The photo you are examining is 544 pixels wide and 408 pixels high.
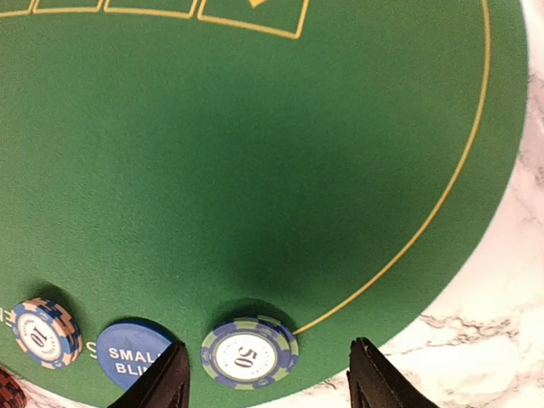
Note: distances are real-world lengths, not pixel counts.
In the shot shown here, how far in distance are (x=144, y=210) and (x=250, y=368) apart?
84 mm

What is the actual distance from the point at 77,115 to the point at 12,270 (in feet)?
0.301

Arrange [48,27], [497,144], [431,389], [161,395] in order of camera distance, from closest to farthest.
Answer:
[161,395]
[48,27]
[497,144]
[431,389]

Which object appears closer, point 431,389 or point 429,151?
point 429,151

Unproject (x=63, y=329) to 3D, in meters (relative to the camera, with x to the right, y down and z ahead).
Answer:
(-0.098, 0.059, 0.111)

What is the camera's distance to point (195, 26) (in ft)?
0.351

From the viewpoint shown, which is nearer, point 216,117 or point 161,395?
point 161,395

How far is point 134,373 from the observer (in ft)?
0.414

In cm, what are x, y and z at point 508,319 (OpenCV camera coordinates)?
(15.5, 7.5, 14.8)

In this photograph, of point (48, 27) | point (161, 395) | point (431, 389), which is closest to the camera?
point (161, 395)

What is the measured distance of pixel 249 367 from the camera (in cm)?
12.3

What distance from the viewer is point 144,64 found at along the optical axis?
0.355ft

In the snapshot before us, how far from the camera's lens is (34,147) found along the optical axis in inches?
4.31

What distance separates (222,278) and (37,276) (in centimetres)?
9.8

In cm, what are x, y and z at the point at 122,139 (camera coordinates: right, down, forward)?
(-6.1, -2.6, 11.3)

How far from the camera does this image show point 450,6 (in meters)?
0.111

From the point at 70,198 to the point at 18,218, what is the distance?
0.122 ft

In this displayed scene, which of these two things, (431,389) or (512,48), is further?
(431,389)

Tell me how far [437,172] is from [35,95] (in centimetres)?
18.9

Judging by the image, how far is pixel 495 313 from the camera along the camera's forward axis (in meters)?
0.145

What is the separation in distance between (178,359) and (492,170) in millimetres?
162

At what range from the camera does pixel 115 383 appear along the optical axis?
0.132 metres

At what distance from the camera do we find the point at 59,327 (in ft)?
0.361
